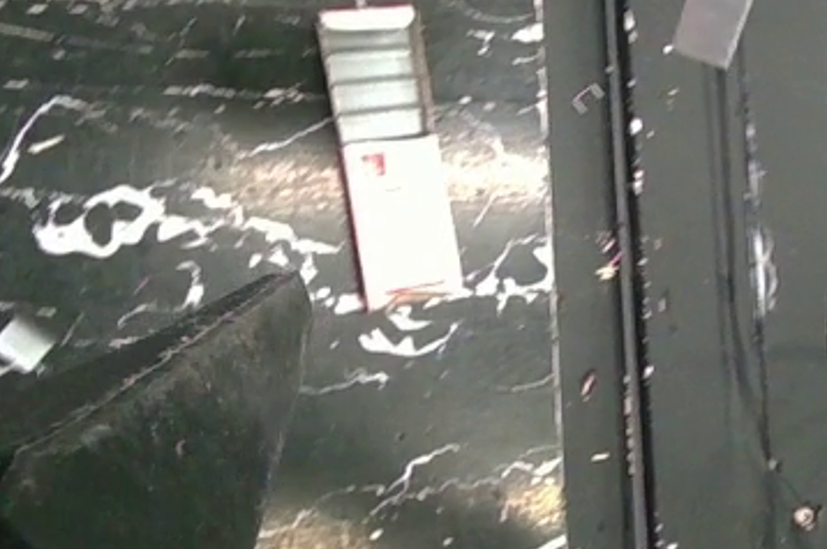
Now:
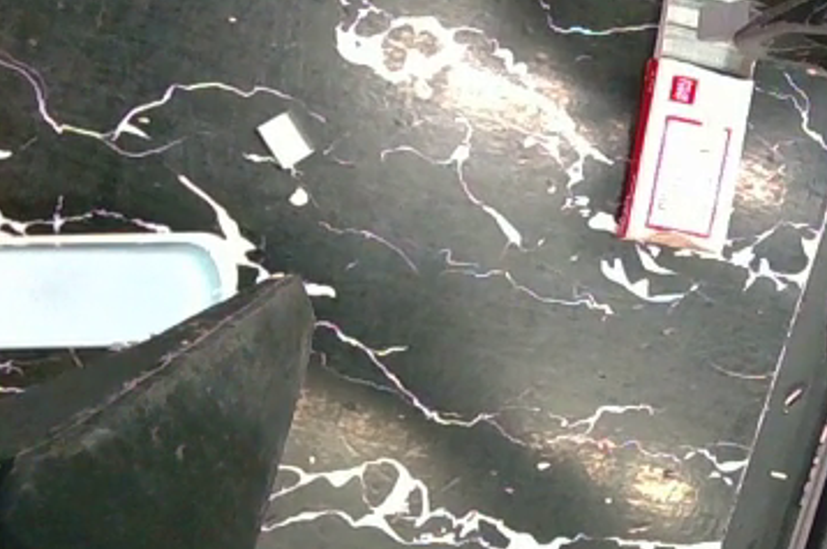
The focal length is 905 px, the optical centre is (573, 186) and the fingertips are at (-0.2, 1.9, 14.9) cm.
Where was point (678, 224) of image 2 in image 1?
[416, 281]
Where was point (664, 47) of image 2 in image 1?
[344, 135]
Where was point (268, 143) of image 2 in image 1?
[5, 355]
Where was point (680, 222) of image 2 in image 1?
[417, 278]
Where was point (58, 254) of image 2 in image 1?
out of view
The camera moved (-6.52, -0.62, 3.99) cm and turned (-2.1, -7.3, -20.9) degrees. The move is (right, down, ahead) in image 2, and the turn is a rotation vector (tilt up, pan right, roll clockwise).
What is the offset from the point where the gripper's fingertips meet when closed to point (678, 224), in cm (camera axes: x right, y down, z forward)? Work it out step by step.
Same point in image 1: (416, 281)
Lens distortion: small
With the camera's turn undone = (416, 281) rotated by (2.1, 7.3, 20.9) degrees = (513, 207)
Parallax in x = 513 - 678 = -165 px
Pixels from centre = 513 - 573 = -60 px
Depth = (focal length * move right - pixels from centre * move ahead) / parallax = (905 * (-6.52) - (-60) * 3.99) / (-165) = (-5900.6 - (-239.4)) / (-165) = -5661.2 / (-165) = 34.3 cm
Right of the camera = (x - centre x) * depth / focal length = (678 - 573) * 34.3 / 905 = 4.0 cm
Down from the camera = (y - centre y) * depth / focal length = (224 - 186) * 34.3 / 905 = 1.4 cm
From the fingertips = (right, down, depth) - fingertips = (4.0, 1.4, 34.3) - (-0.2, 1.9, 14.9) = (4.2, -0.5, 19.4) cm
Is that point where the fingertips would close? no
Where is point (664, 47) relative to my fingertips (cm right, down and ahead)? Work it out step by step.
Same point in image 1: (344, 135)
Lens distortion: small
With the camera's turn undone = (344, 135) rotated by (2.1, 7.3, 20.9) degrees = (499, 47)
Parallax in x = 499 - 664 = -165 px
Pixels from centre = 499 - 573 = -74 px
Depth = (focal length * move right - pixels from centre * move ahead) / parallax = (905 * (-6.52) - (-74) * 3.99) / (-165) = (-5900.6 - (-295.26)) / (-165) = -5605.34 / (-165) = 34.0 cm
Right of the camera = (x - centre x) * depth / focal length = (664 - 573) * 34.0 / 905 = 3.4 cm
Down from the camera = (y - centre y) * depth / focal length = (47 - 186) * 34.0 / 905 = -5.2 cm
From the fingertips = (right, down, depth) - fingertips = (3.4, -5.2, 34.0) - (-0.2, 1.9, 14.9) = (3.6, -7.1, 19.1) cm
Is that point where the fingertips would close? no
